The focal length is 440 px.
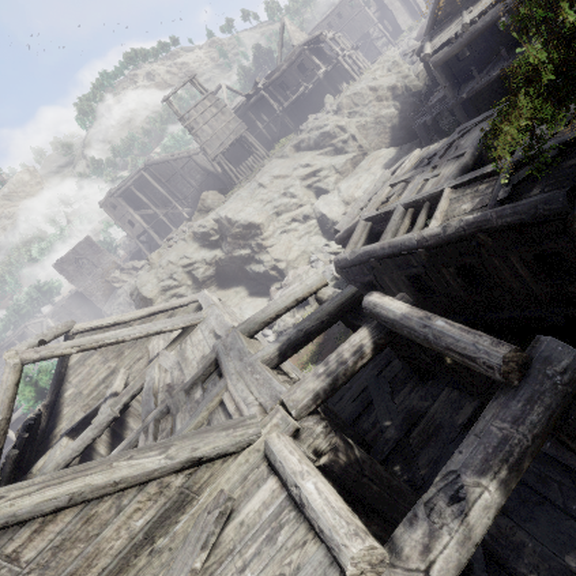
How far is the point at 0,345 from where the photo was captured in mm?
83888

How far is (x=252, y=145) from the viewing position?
1345 inches

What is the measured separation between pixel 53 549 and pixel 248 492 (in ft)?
7.10

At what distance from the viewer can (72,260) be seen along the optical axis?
63.5 m

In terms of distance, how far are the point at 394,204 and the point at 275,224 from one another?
12.7m

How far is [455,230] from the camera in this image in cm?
1036

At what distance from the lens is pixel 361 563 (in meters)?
4.06

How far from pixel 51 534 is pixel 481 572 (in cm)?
518

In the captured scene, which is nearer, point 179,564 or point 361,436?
point 179,564

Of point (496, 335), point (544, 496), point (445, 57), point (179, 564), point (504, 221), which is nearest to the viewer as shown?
point (179, 564)

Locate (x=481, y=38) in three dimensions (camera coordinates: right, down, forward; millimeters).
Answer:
(10008, -12933, 20555)

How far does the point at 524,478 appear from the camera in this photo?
6.12 metres

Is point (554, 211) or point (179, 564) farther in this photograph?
point (554, 211)

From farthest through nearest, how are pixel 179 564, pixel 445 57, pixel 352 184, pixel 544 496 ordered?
pixel 352 184
pixel 445 57
pixel 544 496
pixel 179 564

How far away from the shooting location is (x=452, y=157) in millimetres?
14030

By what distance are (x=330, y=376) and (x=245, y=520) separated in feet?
6.43

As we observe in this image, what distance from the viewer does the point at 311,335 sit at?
27.4ft

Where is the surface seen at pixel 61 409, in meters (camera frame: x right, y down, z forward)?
(-8.63, 4.57, 18.49)

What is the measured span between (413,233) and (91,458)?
15660 mm

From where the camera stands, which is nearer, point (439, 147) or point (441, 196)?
point (441, 196)

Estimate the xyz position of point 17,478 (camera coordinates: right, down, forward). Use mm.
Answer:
(-9077, 6355, 16600)

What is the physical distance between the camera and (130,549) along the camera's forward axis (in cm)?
569

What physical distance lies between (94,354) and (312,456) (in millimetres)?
14910
